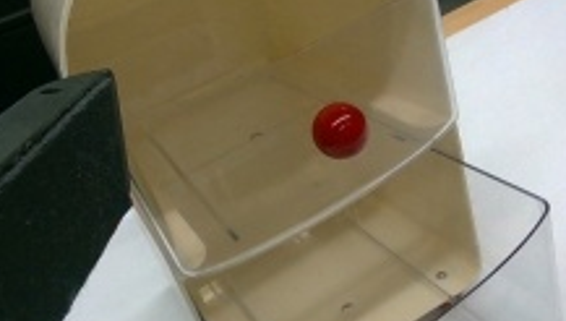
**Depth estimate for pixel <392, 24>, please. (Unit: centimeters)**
roughly 19.0 centimeters

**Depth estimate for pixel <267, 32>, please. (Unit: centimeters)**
roughly 33.9 centimeters

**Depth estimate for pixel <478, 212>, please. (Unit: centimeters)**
roughly 24.3 centimeters

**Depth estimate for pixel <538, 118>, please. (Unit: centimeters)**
roughly 38.9 centimeters

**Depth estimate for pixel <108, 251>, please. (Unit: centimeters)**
roughly 42.1 centimeters

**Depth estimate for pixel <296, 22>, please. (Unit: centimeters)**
roughly 30.8 centimeters

